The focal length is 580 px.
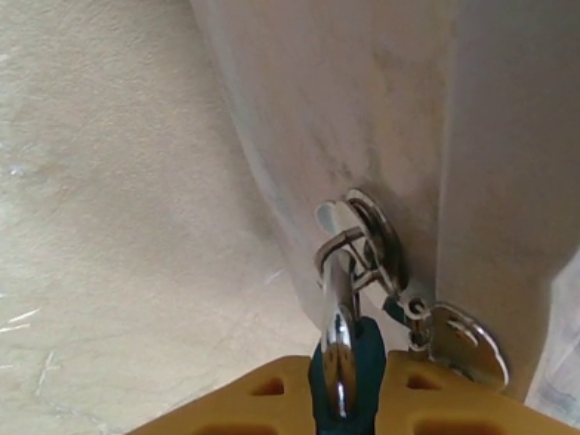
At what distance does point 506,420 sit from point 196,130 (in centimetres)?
11.1

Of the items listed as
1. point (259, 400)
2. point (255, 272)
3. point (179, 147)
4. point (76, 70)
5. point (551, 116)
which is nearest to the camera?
point (551, 116)

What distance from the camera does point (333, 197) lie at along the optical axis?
0.103 metres

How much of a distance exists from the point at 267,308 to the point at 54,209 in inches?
4.12

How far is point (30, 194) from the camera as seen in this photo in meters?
0.144

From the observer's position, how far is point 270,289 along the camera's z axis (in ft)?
0.741

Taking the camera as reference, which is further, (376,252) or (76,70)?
(76,70)

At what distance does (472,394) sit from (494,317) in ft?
0.037

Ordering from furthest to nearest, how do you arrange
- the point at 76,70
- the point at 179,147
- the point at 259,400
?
the point at 179,147, the point at 76,70, the point at 259,400

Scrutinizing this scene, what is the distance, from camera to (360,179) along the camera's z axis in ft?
0.299

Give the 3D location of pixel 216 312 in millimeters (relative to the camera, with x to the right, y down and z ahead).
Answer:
(-26, 35, 219)

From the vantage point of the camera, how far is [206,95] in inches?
5.85

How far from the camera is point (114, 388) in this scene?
21.9 cm

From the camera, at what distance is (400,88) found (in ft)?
0.231

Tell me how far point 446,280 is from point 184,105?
90mm

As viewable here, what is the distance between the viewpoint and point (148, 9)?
0.411 ft

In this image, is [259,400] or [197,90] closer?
[259,400]

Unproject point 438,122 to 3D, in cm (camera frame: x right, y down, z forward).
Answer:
(1.8, -1.1, 6.8)

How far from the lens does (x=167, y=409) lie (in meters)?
0.249

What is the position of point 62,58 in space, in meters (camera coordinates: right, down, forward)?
(-0.048, -0.034, 0.124)

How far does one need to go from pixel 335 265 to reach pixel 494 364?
0.028 metres

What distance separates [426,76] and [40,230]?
0.394 feet
